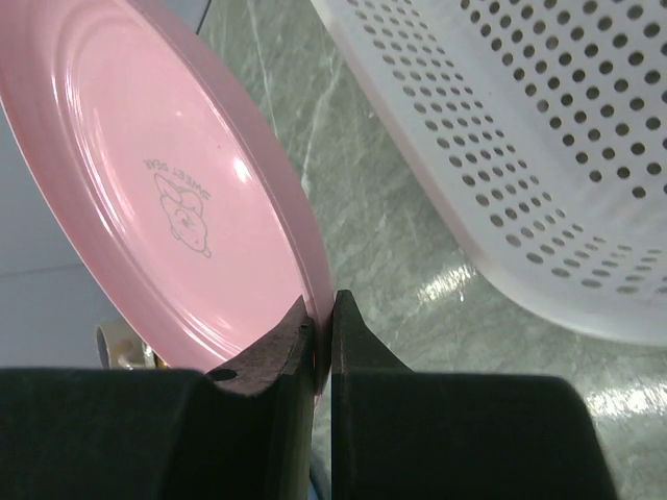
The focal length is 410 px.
- distance camera the surface at column 56, row 241
Roughly is fine. Reply in plain English.
- The depth of the surface at column 56, row 241 is 0.85 meters.
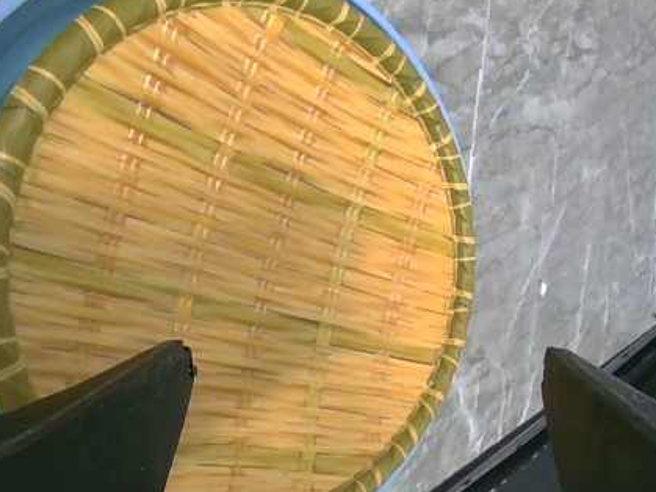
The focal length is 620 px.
- distance camera the surface at column 448, row 285
Roughly is fine. Reply in plain English.
- The depth of the surface at column 448, row 285 is 0.25 meters.
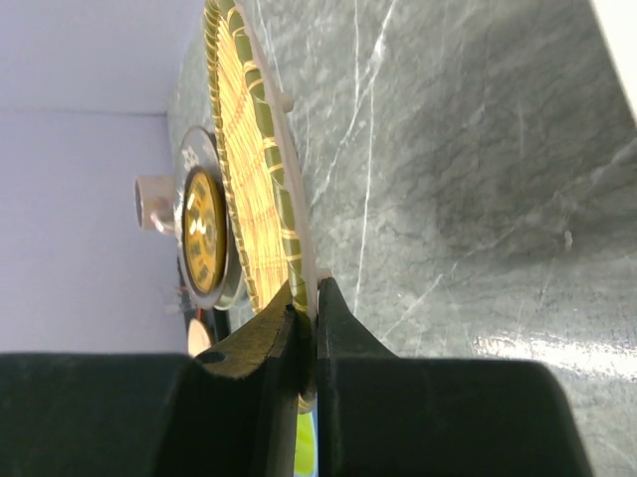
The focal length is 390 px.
- distance camera the surface at column 620, row 390
Roughly is fine. Reply in plain English.
- The depth of the surface at column 620, row 390 is 0.17 meters.
